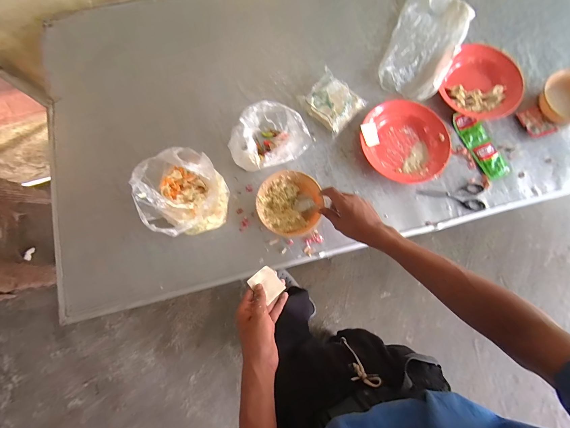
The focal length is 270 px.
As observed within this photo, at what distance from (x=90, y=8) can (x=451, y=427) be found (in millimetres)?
1130

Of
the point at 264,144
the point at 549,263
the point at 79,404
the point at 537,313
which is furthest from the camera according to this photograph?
the point at 549,263

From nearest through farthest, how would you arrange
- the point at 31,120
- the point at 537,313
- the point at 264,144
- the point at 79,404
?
1. the point at 537,313
2. the point at 264,144
3. the point at 31,120
4. the point at 79,404

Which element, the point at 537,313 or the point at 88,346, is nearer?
the point at 537,313

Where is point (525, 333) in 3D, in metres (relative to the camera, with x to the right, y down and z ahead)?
(0.295, 0.147, 0.330)

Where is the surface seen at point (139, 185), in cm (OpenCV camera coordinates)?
(-26.6, -5.3, 49.3)

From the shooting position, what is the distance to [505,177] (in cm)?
64.9

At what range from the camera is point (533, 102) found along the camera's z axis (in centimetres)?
67.7

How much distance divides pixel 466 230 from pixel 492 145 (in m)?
0.830

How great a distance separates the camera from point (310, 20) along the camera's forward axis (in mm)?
735

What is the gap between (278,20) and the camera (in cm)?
73.4

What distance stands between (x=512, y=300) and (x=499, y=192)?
0.397m

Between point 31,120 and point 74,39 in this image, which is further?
point 31,120

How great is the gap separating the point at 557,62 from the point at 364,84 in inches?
20.70

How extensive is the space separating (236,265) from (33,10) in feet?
2.924

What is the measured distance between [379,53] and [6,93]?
1241 millimetres

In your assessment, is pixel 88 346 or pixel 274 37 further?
pixel 88 346

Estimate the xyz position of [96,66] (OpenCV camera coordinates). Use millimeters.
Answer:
(-493, -387, 707)

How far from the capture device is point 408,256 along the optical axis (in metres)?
0.444

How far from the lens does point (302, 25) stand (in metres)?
0.732

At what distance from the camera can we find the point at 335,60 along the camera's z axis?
72.2 centimetres

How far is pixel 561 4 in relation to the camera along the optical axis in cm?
71.3

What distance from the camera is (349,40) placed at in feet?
2.414
